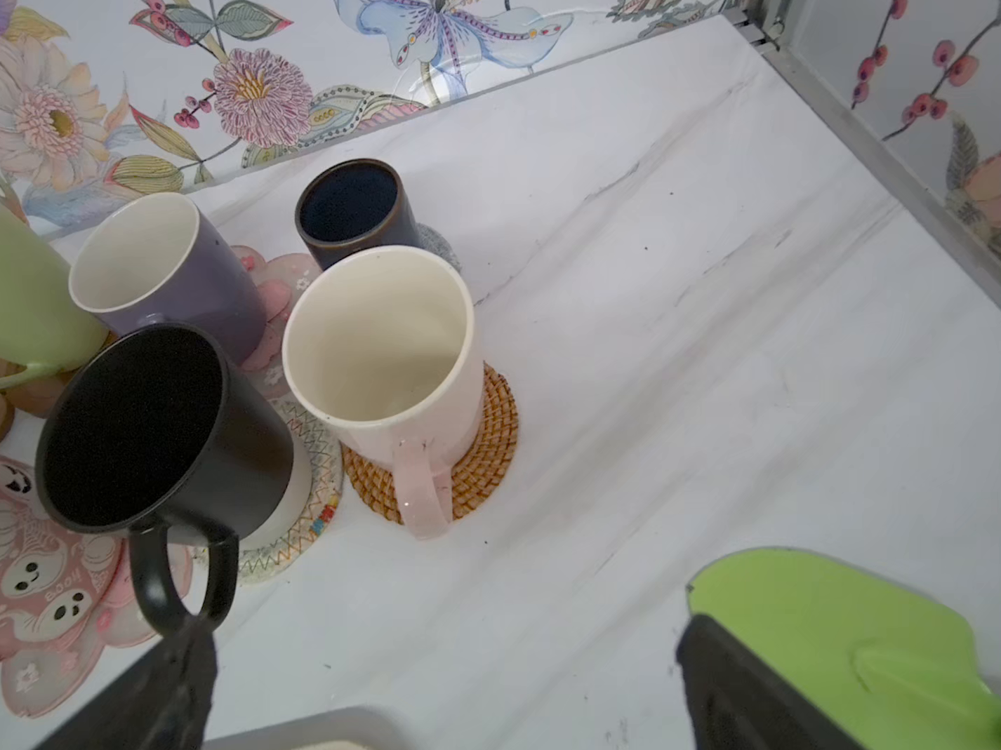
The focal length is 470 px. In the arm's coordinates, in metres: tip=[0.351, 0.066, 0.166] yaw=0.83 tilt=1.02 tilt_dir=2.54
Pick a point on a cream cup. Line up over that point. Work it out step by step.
Cream cup: at (383, 341)
Where the gripper would land: (507, 657)
Offset right in the picture ≈ -0.049 m
Offset up in the picture ≈ 0.135 m
Picture right, in the arm's axes = (cos(yaw), sin(yaw)) = (cos(0.83), sin(0.83)) = (0.675, 0.738)
Picture up, in the arm's axes = (-sin(yaw), cos(yaw)) = (-0.738, 0.675)
Move = offset right × picture right + offset up × picture up = -0.049 × (0.675, 0.738) + 0.135 × (-0.738, 0.675) = (-0.133, 0.055) m
Goal = tip + move = (0.351, 0.066) + (-0.133, 0.055) = (0.218, 0.121) m
Length of the move = √((-0.133)² + 0.055²) = 0.144 m
Lined up to begin with (within 0.02 m)? 0.144 ≥ 0.02, so no
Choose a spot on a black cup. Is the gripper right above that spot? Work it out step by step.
Black cup: at (151, 426)
Where the gripper would land: (507, 657)
Offset right in the picture ≈ -0.174 m
Offset up in the picture ≈ 0.100 m
Picture right, in the arm's axes = (cos(yaw), sin(yaw)) = (cos(0.83), sin(0.83)) = (0.675, 0.738)
Picture up, in the arm's axes = (-sin(yaw), cos(yaw)) = (-0.738, 0.675)
Move = offset right × picture right + offset up × picture up = -0.174 × (0.675, 0.738) + 0.100 × (-0.738, 0.675) = (-0.191, -0.061) m
Goal = tip + move = (0.351, 0.066) + (-0.191, -0.061) = (0.160, 0.005) m
Length of the move = √((-0.191)² + (-0.061)²) = 0.201 m
Lined up (within 0.02 m)? 0.201 ≥ 0.02, so no
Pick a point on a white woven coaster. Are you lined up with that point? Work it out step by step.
White woven coaster: at (311, 514)
Where the gripper would land: (507, 657)
Offset right in the picture ≈ -0.107 m
Offset up in the picture ≈ 0.068 m
Picture right, in the arm's axes = (cos(yaw), sin(yaw)) = (cos(0.83), sin(0.83)) = (0.675, 0.738)
Picture up, in the arm's axes = (-sin(yaw), cos(yaw)) = (-0.738, 0.675)
Move = offset right × picture right + offset up × picture up = -0.107 × (0.675, 0.738) + 0.068 × (-0.738, 0.675) = (-0.122, -0.033) m
Goal = tip + move = (0.351, 0.066) + (-0.122, -0.033) = (0.229, 0.033) m
Length of the move = √((-0.122)² + (-0.033)²) = 0.126 m
Lined up (within 0.02 m)? 0.126 ≥ 0.02, so no
